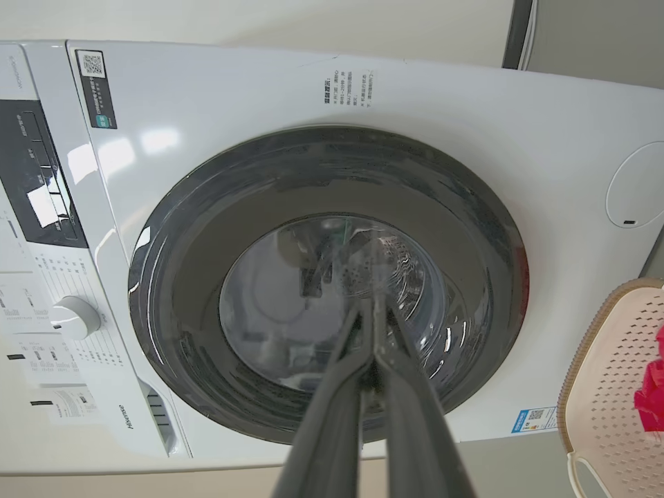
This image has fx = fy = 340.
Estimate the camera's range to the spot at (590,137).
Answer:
approx. 394 mm
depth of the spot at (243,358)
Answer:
approx. 506 mm
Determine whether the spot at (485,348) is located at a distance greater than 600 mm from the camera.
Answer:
no
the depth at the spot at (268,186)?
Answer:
approx. 367 mm
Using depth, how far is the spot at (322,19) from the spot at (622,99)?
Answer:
approx. 670 mm
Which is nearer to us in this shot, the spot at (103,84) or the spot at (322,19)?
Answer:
the spot at (103,84)
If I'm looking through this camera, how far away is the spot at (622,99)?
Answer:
approx. 379 mm
